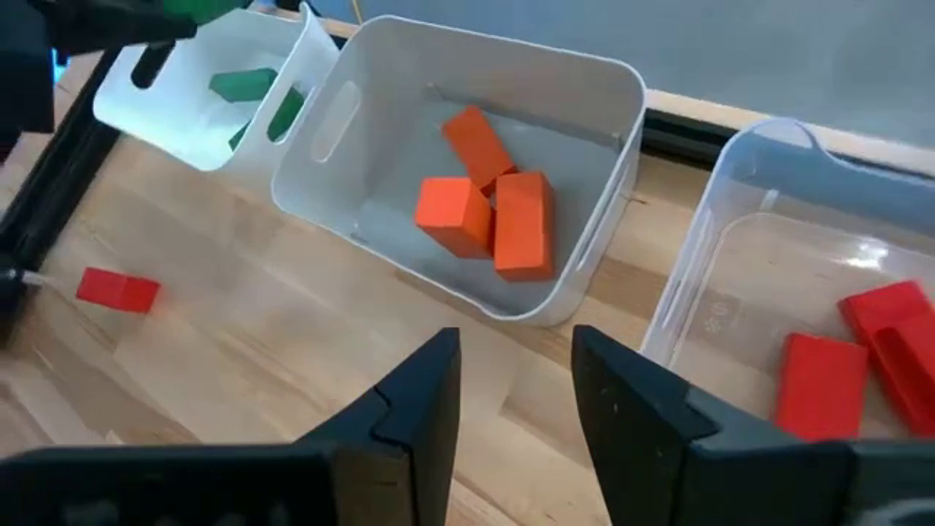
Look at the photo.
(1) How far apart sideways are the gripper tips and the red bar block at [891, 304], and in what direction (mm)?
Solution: Probably 183 mm to the right.
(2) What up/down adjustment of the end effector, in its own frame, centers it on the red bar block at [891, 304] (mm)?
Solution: The gripper should go 38 mm down.
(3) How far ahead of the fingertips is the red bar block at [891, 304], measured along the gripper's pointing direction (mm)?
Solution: The red bar block at [891, 304]: 102 mm.
